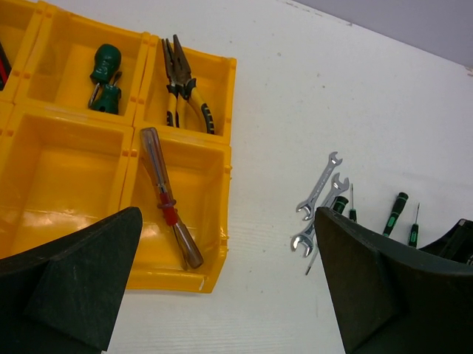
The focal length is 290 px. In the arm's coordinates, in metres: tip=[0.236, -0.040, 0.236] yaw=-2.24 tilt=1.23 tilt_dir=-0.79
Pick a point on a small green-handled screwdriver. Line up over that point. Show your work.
Small green-handled screwdriver: at (352, 210)
Spot straight below the gripper: (171, 251)
Error right in the image ≈ 0.299 m
Error up in the image ≈ 0.075 m
Image right, in the arm's axes = (cos(yaw), sin(yaw)) = (cos(-2.24), sin(-2.24)) = (-0.620, -0.784)
Image up, in the arm's axes = (-sin(yaw), cos(yaw)) = (0.784, -0.620)
Move = error right · image right + error up · image up = 0.299 · (-0.620, -0.784) + 0.075 · (0.784, -0.620) = (-0.127, -0.281) m
New position = tip + move = (0.236, -0.040) + (-0.127, -0.281) = (0.109, -0.321) m
Distance to move = √((-0.127)² + (-0.281)²) = 0.308 m
Lined up before moving (within 0.02 m)? 0.308 ≥ 0.02, so no
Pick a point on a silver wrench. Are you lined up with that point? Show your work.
Silver wrench: at (307, 204)
Spot straight below the gripper: (171, 251)
Error right in the image ≈ 0.212 m
Error up in the image ≈ 0.080 m
Image right, in the arm's axes = (cos(yaw), sin(yaw)) = (cos(-2.24), sin(-2.24)) = (-0.620, -0.784)
Image up, in the arm's axes = (-sin(yaw), cos(yaw)) = (0.784, -0.620)
Move = error right · image right + error up · image up = 0.212 · (-0.620, -0.784) + 0.080 · (0.784, -0.620) = (-0.069, -0.216) m
New position = tip + move = (0.236, -0.040) + (-0.069, -0.216) = (0.167, -0.256) m
Distance to move = √((-0.069)² + (-0.216)²) = 0.227 m
Lined up (within 0.02 m)? 0.227 ≥ 0.02, so no
